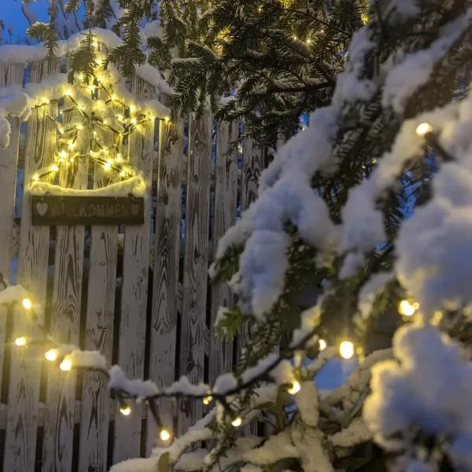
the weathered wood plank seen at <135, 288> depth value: 9.4 feet
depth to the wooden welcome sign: 9.3 feet
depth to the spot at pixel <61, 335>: 9.2 feet
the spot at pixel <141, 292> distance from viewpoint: 9.4 feet
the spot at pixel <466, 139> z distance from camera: 4.8 feet
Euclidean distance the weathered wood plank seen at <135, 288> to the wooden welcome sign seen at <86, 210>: 1.1 feet
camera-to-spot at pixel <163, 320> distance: 9.4 feet
